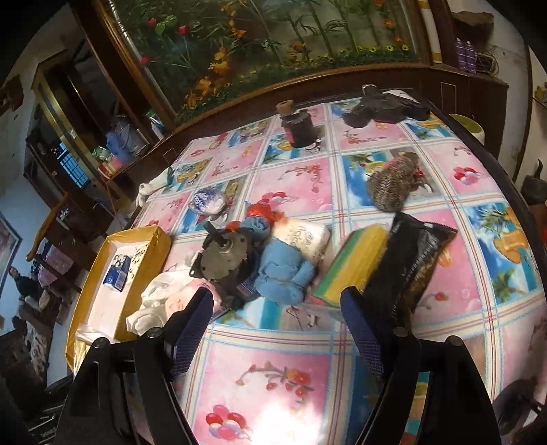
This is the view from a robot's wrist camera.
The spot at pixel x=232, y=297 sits 20.5 centimetres from the camera.
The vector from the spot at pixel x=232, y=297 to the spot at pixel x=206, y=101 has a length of 142.5 centimetres.
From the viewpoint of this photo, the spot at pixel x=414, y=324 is 14.4 centimetres away.
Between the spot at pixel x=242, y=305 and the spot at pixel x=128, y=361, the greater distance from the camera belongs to the spot at pixel x=242, y=305.
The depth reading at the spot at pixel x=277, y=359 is 17.1 centimetres.
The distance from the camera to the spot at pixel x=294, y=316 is 19.4 centimetres.
